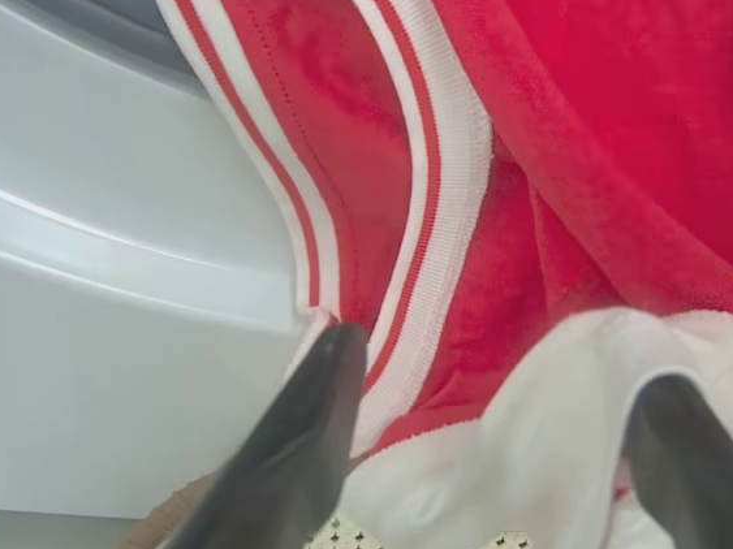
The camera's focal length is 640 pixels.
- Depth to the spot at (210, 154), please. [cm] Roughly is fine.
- Roughly 19cm
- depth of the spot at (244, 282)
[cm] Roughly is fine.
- Roughly 23cm
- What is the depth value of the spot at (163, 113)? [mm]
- Roughly 184mm
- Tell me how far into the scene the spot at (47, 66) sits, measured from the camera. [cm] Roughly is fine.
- Roughly 18cm
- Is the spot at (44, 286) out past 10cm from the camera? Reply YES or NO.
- YES
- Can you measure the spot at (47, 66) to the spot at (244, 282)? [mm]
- Roughly 88mm
